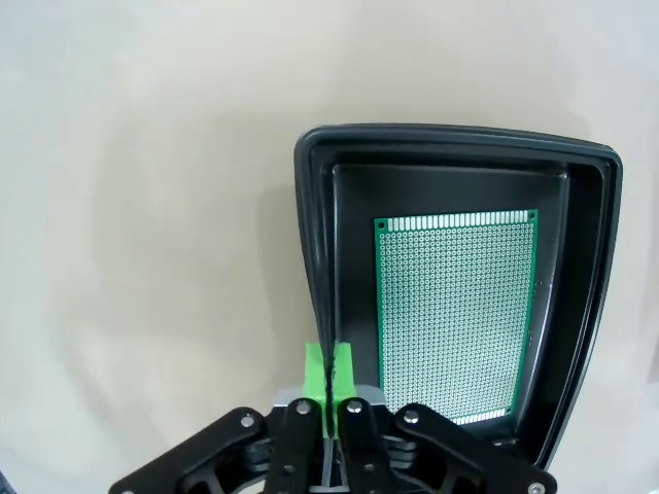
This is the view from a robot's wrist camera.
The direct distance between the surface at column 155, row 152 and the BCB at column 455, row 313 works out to 157 millimetres.
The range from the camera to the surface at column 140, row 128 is 147 millimetres.
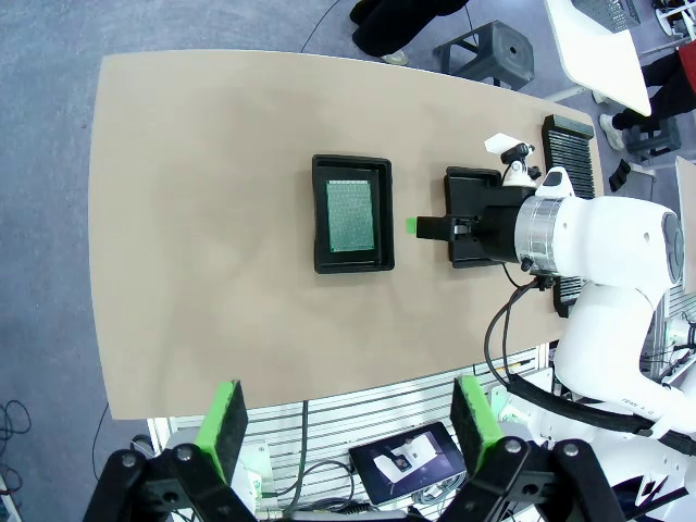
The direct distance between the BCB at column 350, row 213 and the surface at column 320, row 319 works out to 184 millimetres.
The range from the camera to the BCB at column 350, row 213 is 657 millimetres.
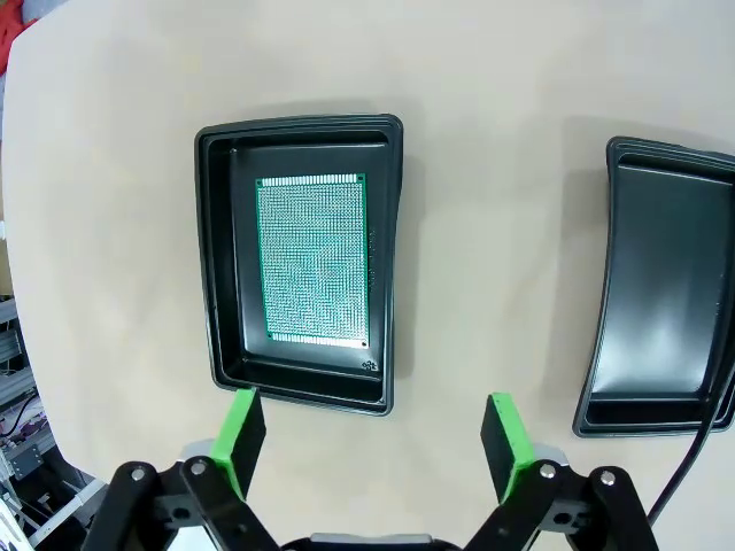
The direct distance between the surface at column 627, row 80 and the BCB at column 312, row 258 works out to 249 millimetres.
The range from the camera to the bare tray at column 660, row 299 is 232 millimetres.
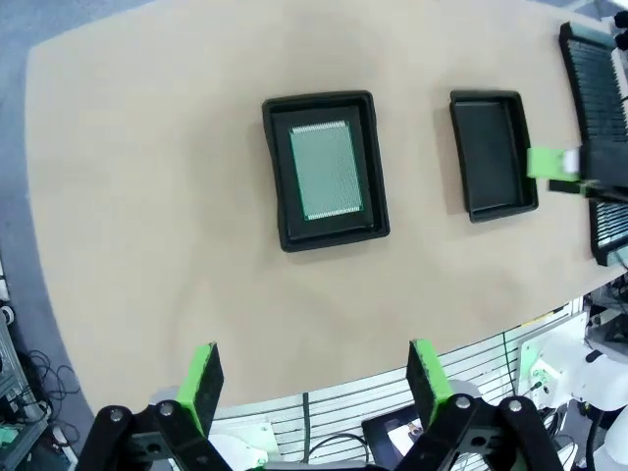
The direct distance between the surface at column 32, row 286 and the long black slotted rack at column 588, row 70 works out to 1985 millimetres.
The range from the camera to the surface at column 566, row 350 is 649 millimetres.
